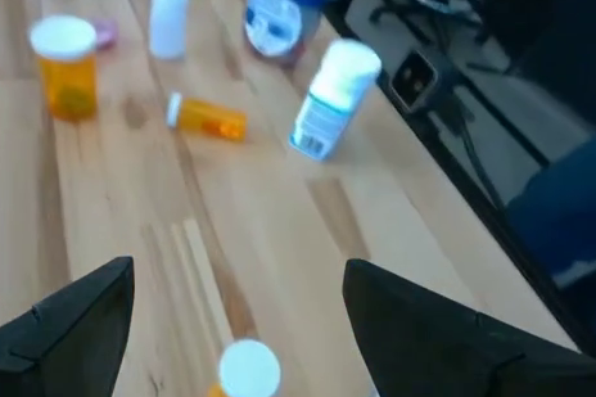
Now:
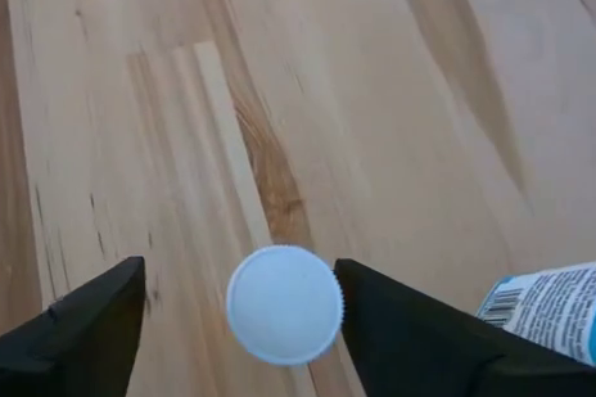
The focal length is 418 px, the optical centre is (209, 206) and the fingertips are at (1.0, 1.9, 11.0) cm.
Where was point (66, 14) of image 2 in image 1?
[99, 197]
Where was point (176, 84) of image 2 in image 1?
[172, 246]
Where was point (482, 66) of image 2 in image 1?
[361, 242]
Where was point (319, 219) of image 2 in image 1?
[265, 336]
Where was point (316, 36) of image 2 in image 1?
[260, 220]
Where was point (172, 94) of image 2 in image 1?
[170, 252]
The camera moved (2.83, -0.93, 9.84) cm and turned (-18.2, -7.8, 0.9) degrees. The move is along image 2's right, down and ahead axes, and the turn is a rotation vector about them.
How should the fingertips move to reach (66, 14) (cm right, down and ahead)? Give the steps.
In image 1: (99, 197)
Lens distortion: small
Without the rotation = (99, 197) rotated by (18.2, 7.8, -0.9) degrees = (153, 62)
Disparity in x = 153 − 66 = 87 px
Pixels from centre = 153 − 209 = -56 px
Depth = (focal length × move right − pixels from centre × move ahead) / disparity = (418 × 2.83 − (-56) × 9.84) / 87 = (1182.94 − (-551.04)) / 87 = 1733.98 / 87 = 19.9 cm
Right of the camera = (x − centre x) × depth / focal length = (66 − 209) × 19.9 / 418 = -6.8 cm
Down from the camera = (y − centre y) × depth / focal length = (14 − 206) × 19.9 / 418 = -9.1 cm
From the fingertips = (right, down, depth) − fingertips = (-6.8, -9.1, 19.9) − (1.0, 1.9, 11.0) = (-7.8, -11.0, 8.9) cm
Between the fingers? no
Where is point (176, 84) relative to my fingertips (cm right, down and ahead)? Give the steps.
In image 1: (172, 246)
Lens distortion: small
Without the rotation = (172, 246) rotated by (18.2, 7.8, -0.9) degrees = (229, 112)
Disparity in x = 229 − 176 = 53 px
Pixels from centre = 229 − 209 = 20 px
Depth = (focal length × move right − pixels from centre × move ahead) / disparity = (418 × 2.83 − 20 × 9.84) / 53 = (1182.94 − 196.8) / 53 = 986.14 / 53 = 18.6 cm
Right of the camera = (x − centre x) × depth / focal length = (176 − 209) × 18.6 / 418 = -1.5 cm
Down from the camera = (y − centre y) × depth / focal length = (84 − 206) × 18.6 / 418 = -5.4 cm
From the fingertips = (right, down, depth) − fingertips = (-1.5, -5.4, 18.6) − (1.0, 1.9, 11.0) = (-2.5, -7.3, 7.6) cm
Between the fingers? no
